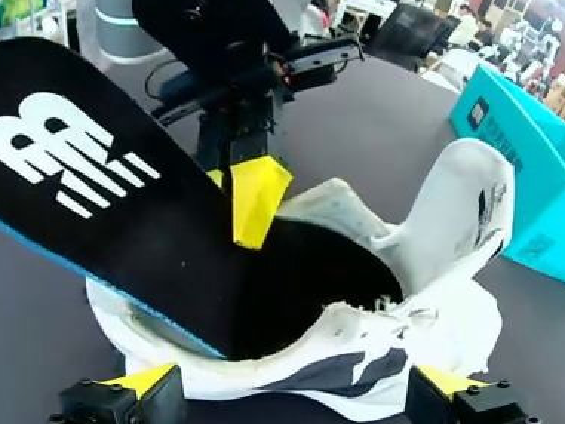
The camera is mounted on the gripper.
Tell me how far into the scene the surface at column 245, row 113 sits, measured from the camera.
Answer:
157 mm
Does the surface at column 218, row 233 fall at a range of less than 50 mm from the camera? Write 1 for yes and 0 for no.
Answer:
0
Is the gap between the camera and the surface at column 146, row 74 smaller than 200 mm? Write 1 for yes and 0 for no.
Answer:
0
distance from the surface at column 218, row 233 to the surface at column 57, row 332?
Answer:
168 mm
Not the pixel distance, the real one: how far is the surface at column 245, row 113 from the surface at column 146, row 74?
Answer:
397 mm
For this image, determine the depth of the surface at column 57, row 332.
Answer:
176 mm
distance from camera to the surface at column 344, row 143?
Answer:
395 mm
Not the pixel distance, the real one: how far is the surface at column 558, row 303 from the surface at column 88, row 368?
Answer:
529 mm
